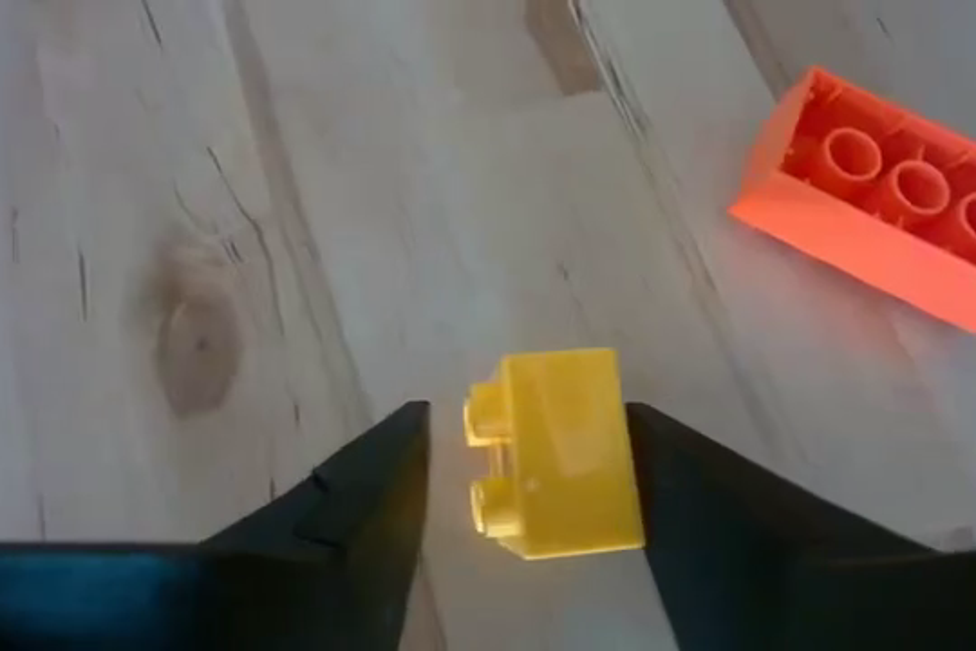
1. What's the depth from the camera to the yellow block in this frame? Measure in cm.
The z-distance from the camera to the yellow block is 9.2 cm.
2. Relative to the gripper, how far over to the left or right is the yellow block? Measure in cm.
Measured left/right from the fingertips, the yellow block sits 0.2 cm right.
